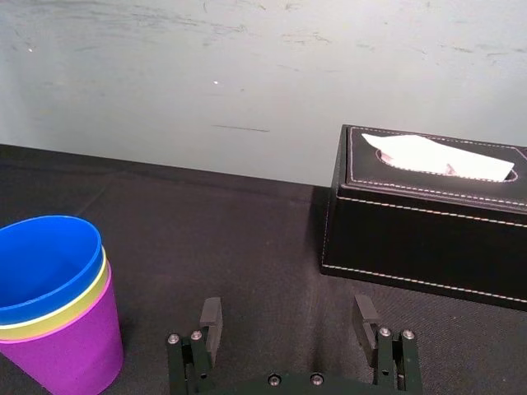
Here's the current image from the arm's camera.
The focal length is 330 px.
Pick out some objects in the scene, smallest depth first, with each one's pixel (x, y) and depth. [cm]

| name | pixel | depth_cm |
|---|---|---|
| yellow plastic cup | [54, 320] | 14.5 |
| magenta plastic cup | [84, 355] | 17.1 |
| blue plastic cup | [46, 262] | 19.1 |
| black leather tissue box | [451, 236] | 24.5 |
| white tissue | [411, 152] | 27.5 |

